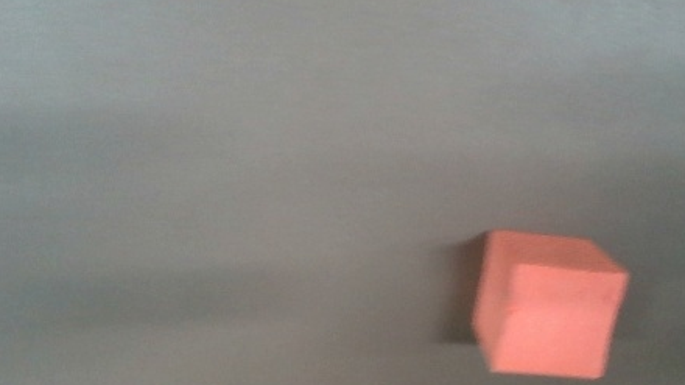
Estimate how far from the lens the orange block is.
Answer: 12.2 inches
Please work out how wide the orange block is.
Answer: 3.1 inches
